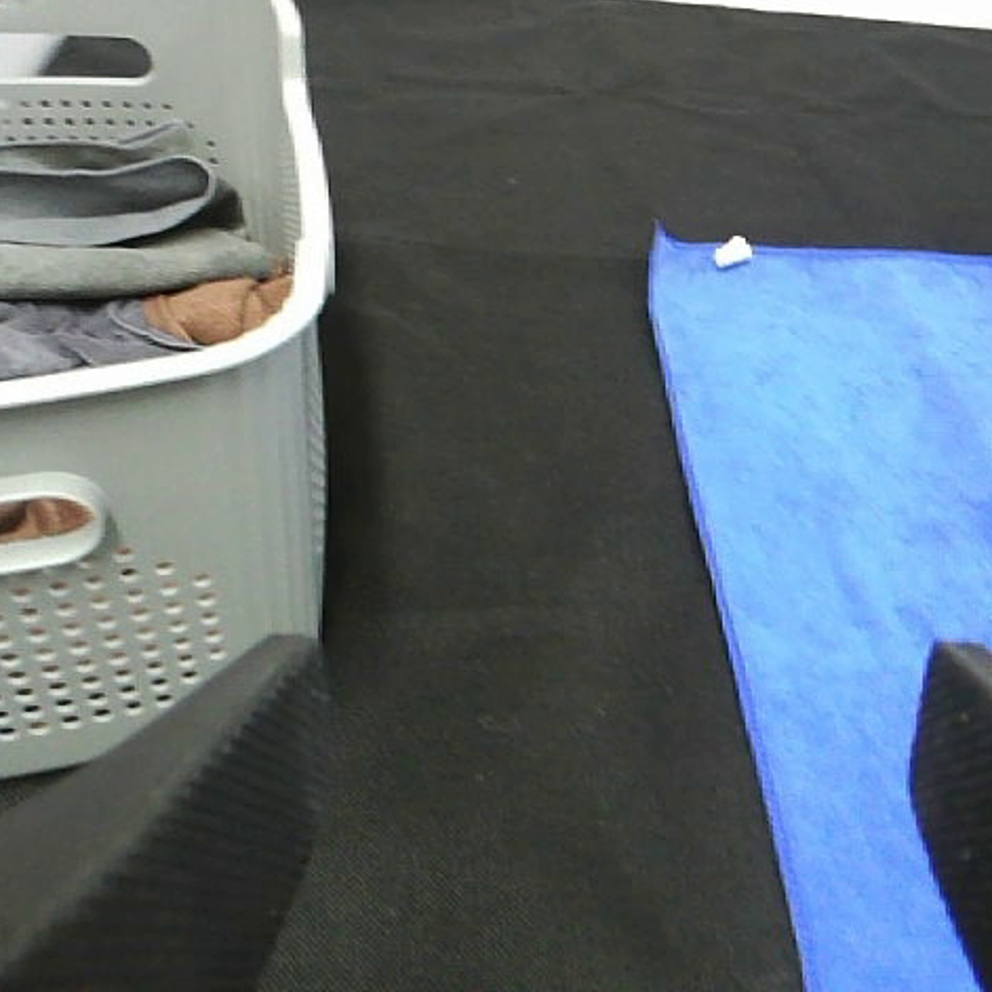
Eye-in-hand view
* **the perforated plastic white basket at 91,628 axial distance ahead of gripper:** 20.6 centimeters
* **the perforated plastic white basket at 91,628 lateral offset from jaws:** left by 17.6 centimeters
